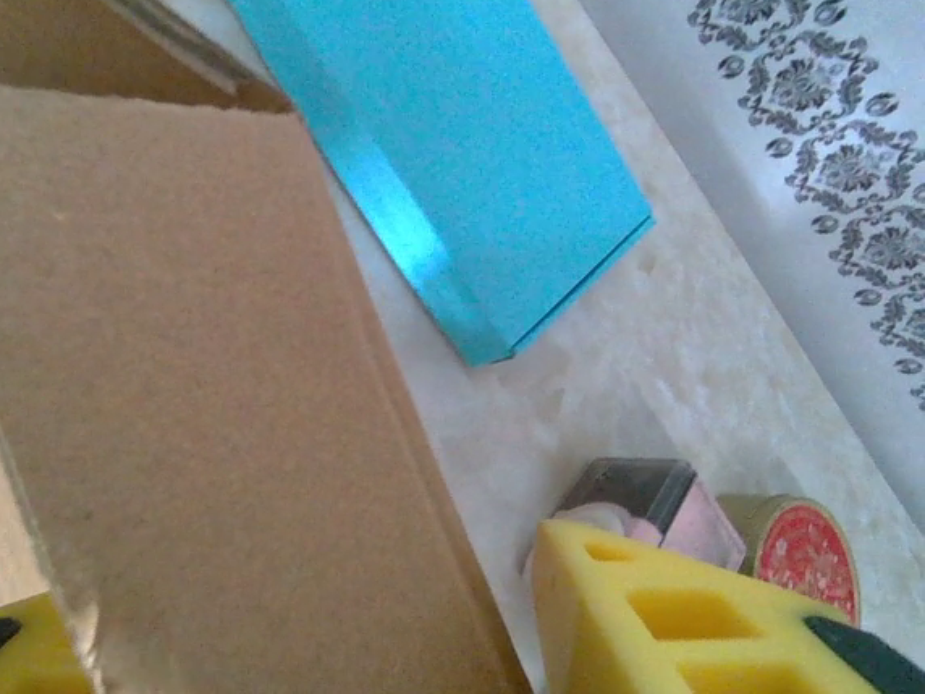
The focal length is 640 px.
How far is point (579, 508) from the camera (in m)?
0.285
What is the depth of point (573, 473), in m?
0.311
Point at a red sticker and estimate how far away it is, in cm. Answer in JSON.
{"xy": [804, 557], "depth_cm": 33.0}
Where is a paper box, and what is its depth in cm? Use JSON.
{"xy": [434, 91], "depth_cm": 27.2}
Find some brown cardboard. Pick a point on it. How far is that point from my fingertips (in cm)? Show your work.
Where the fingertips would meet: at (412, 553), depth ≈ 9.3 cm
Brown cardboard: at (240, 512), depth ≈ 5.7 cm
Forward = object depth − fingertip depth = 5.7 − 9.3 = -3.6 cm
Right of the fingertips ≈ -1.6 cm
Down from the fingertips ≈ -1.7 cm
Distance = √(forward² + right² + down²) = √((-3.6)² + (-1.6)² + (-1.7)²) = 4.3 cm
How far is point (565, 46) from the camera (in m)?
0.368
